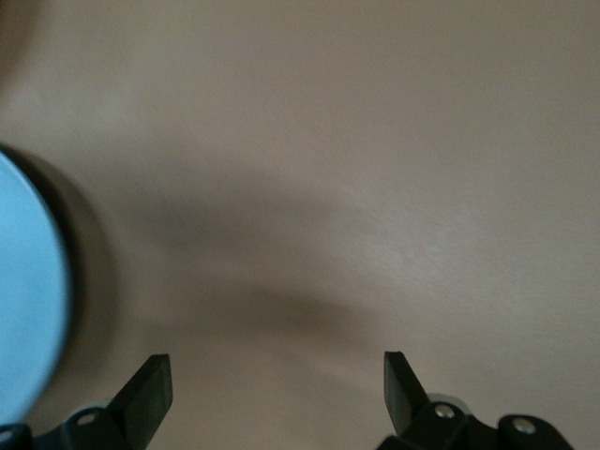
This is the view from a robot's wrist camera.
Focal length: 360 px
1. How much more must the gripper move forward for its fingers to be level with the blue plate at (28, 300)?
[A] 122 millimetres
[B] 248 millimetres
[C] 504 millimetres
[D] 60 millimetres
D
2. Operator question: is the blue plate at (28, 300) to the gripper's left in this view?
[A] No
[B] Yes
B
